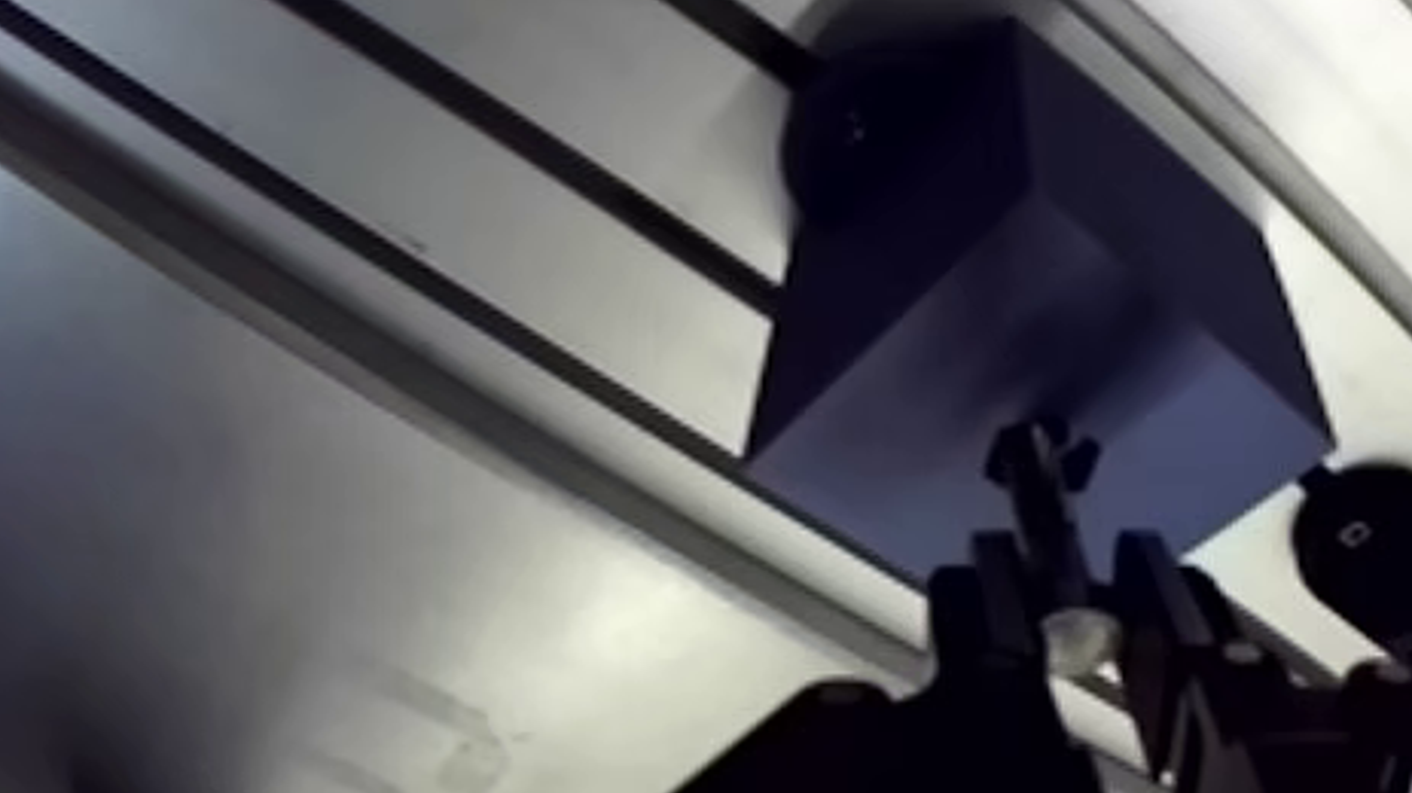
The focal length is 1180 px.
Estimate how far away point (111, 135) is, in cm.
24.0
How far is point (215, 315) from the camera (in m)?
0.259
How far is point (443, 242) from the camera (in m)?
0.258
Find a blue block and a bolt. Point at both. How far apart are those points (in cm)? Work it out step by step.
Blue block: pixel (1014, 276), depth ~ 17.3 cm
Bolt: pixel (1044, 480), depth ~ 18.5 cm
Gap in the image plane ~ 3.1 cm
Depth gap = 18.5 - 17.3 = 1.2 cm
Total distance = sqrt(gap in the image plane**2 + depth gap**2) = sqrt(3.1**2 + 1.2**2) = 3.3 cm
